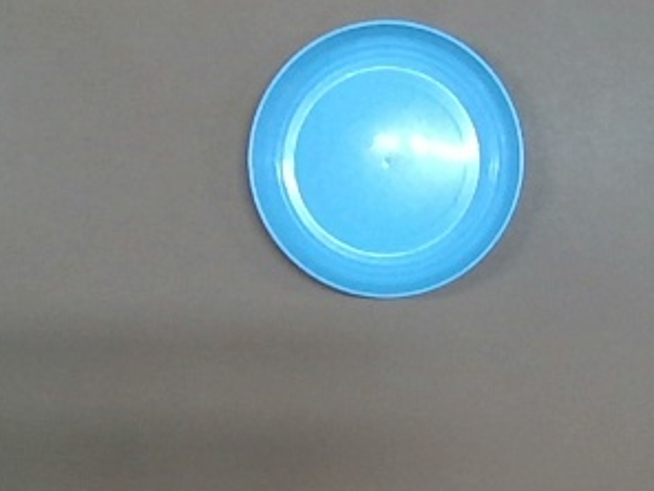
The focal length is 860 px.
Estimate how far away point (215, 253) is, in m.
0.646
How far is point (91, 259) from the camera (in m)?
0.646
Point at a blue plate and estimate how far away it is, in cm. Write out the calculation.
Pixel: (387, 138)
Edges: (289, 61), (483, 255)
Span in the image = √((483 - 289)² + (255 - 61)²) = 274 px
True span ≈ 19.8 cm
Depth = focal length × true span / span in the image = 860 × 19.8 / 274 = 62.1 cm
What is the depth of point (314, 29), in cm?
63.5
